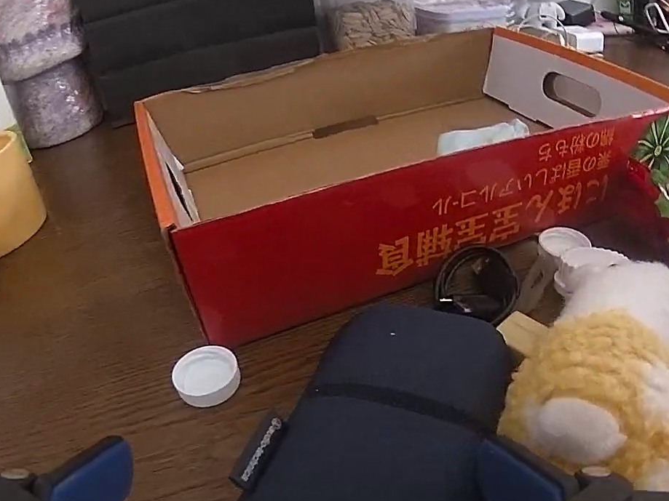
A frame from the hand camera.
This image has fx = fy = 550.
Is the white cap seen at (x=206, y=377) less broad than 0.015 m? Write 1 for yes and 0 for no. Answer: 0
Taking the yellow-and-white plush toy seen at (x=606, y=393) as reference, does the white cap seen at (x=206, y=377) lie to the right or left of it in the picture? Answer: left
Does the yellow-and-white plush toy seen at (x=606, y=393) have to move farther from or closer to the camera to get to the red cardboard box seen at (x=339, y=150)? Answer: farther
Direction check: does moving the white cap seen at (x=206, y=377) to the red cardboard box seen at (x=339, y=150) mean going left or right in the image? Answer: right
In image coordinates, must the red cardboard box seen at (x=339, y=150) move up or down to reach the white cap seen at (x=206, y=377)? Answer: down
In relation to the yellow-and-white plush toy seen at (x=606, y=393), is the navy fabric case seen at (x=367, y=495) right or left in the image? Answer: left
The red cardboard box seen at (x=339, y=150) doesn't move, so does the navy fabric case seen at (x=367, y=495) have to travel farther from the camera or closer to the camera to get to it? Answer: farther
